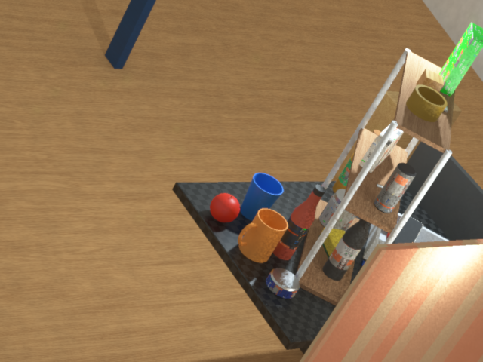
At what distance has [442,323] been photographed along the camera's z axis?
3.545 metres

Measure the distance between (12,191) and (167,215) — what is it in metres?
0.606

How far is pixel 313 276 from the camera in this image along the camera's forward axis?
3.613 m

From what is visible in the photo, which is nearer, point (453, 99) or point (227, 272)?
point (453, 99)

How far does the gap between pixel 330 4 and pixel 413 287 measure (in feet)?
13.236

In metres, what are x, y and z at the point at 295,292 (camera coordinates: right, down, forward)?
(0.139, 0.287, 3.490)

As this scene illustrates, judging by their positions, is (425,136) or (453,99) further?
(453,99)

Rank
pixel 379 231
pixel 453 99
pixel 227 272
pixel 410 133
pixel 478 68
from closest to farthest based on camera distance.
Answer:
pixel 410 133
pixel 453 99
pixel 379 231
pixel 227 272
pixel 478 68

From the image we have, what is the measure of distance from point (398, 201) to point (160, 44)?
2568mm

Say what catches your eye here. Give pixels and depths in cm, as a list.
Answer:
- bottle [299, 225]: 357.0 cm

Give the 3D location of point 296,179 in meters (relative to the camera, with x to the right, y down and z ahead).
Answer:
(0.224, -0.008, 5.543)

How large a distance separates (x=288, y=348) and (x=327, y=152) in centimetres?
254.7

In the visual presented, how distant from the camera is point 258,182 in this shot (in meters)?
3.727

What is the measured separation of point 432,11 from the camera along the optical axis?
7.749 m

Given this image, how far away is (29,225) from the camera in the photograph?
4499 millimetres

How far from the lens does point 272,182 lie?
146.71 inches

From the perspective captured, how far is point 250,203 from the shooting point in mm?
3684

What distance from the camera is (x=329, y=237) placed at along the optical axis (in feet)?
12.247
